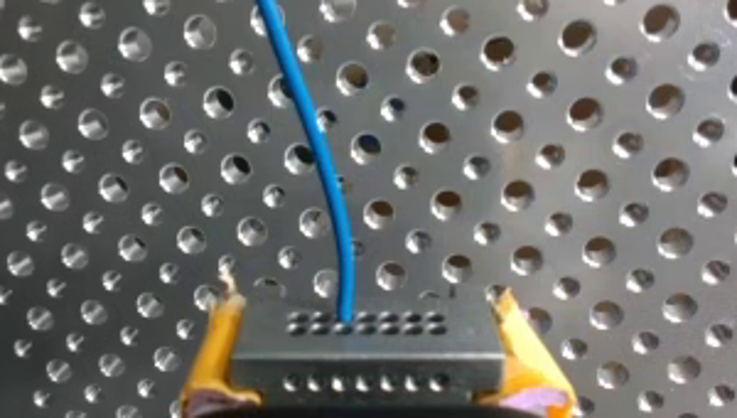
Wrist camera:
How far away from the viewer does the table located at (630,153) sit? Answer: The camera is 20.4 cm from the table located at (630,153).
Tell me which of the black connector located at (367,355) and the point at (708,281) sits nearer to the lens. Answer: Should be the black connector located at (367,355).
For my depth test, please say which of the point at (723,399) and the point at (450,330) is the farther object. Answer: The point at (723,399).
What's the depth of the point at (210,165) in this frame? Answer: Close to 22.0 cm.
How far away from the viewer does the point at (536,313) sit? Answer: Around 22.7 cm.
